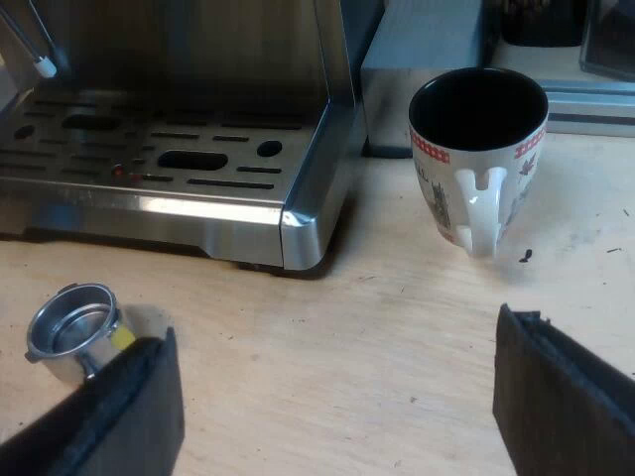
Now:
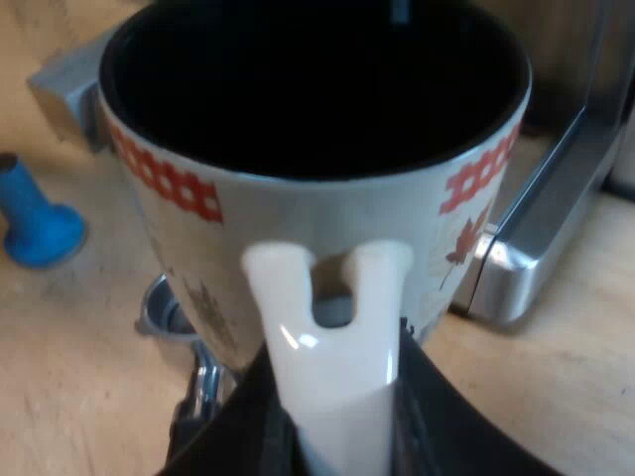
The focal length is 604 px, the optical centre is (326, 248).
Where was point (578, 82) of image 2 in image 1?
[319, 82]
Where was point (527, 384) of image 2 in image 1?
[338, 306]
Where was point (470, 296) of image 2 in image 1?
[281, 257]
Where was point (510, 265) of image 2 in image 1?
[297, 225]
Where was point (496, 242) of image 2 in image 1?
[284, 211]
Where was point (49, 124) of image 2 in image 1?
out of view
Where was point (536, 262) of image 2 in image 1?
[315, 218]
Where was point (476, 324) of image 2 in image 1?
[296, 277]
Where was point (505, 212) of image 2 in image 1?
[286, 190]
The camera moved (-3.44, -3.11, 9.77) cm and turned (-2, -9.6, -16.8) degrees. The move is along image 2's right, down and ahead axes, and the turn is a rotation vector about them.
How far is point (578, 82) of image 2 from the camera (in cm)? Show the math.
In image 1: (319, 82)
Lens distortion: small
Without the rotation = (319, 82) rotated by (2, 9.6, 16.8) degrees = (473, 76)
Parallax in x = 473 − 578 = -105 px
Pixels from centre = 473 − 326 = 147 px
Depth = (focal length × move right − pixels from centre × move ahead) / parallax = (604 × (-3.44) − 147 × 9.77) / (-105) = (-2077.76 − 1436.19) / (-105) = -3513.95 / (-105) = 33.5 cm
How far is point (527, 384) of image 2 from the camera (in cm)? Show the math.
In image 1: (338, 306)
Lens distortion: small
Without the rotation = (338, 306) rotated by (2, 9.6, 16.8) degrees = (424, 302)
Parallax in x = 424 − 527 = -103 px
Pixels from centre = 424 − 326 = 98 px
Depth = (focal length × move right − pixels from centre × move ahead) / parallax = (604 × (-3.44) − 98 × 9.77) / (-103) = (-2077.76 − 957.46) / (-103) = -3035.22 / (-103) = 29.5 cm
